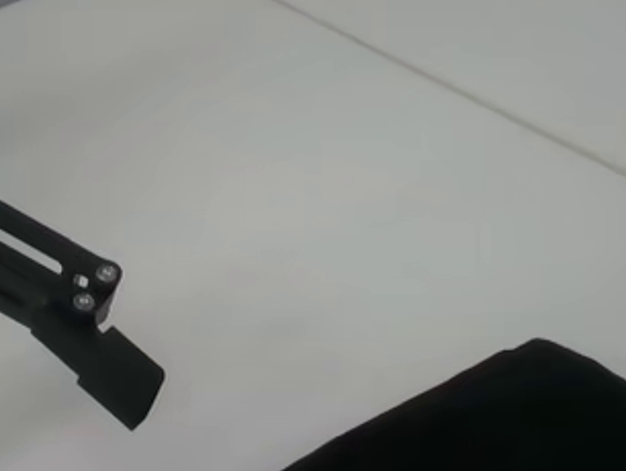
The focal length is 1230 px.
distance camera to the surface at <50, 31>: 70.3 cm
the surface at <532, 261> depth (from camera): 45.8 cm
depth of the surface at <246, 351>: 44.4 cm
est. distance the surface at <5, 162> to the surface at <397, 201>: 20.1 cm
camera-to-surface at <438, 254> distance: 47.1 cm
